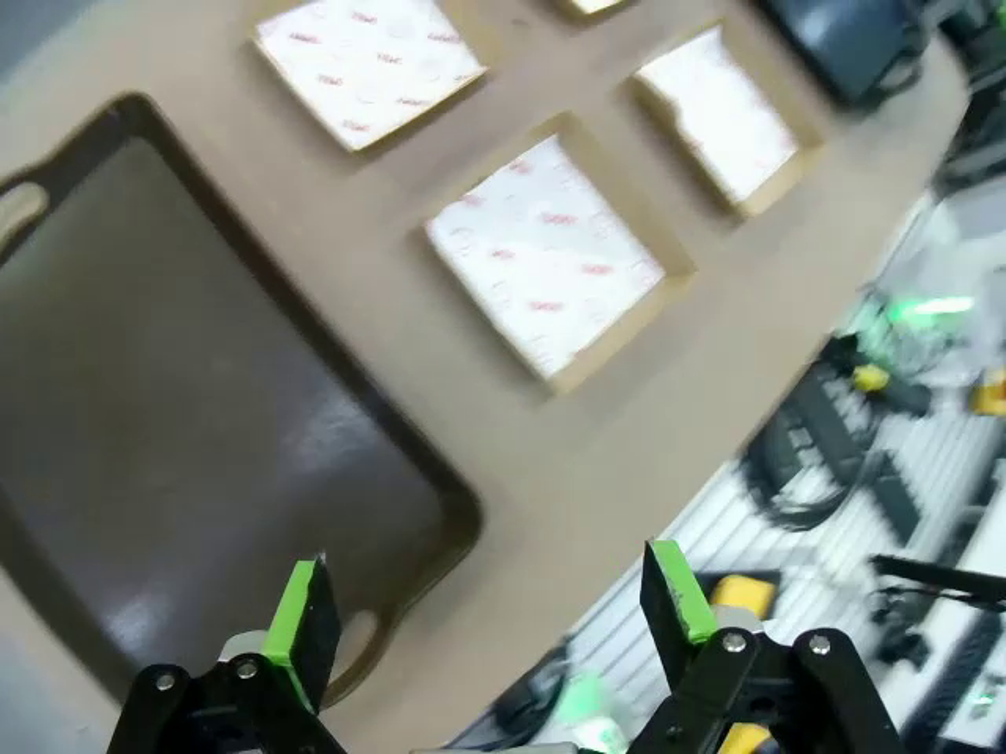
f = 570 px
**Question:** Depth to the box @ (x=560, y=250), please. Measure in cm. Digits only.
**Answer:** 37.9

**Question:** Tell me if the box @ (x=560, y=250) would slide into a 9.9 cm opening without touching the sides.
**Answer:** No.

